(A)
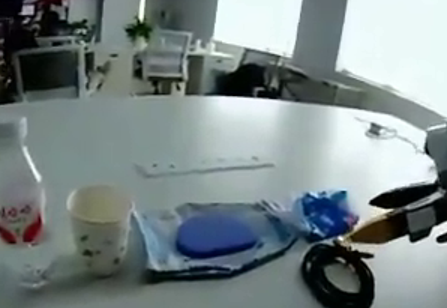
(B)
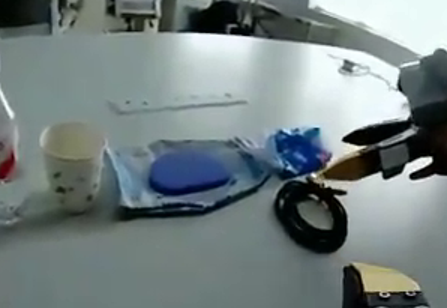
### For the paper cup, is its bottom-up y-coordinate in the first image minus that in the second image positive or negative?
Negative.

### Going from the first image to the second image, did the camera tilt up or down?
Down.

